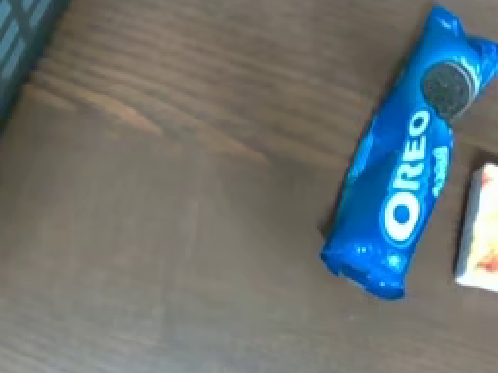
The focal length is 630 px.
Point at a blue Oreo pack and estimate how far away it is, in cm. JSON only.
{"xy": [399, 168], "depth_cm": 38.6}
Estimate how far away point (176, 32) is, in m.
0.445
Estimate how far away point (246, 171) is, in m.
0.417
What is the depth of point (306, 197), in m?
0.412
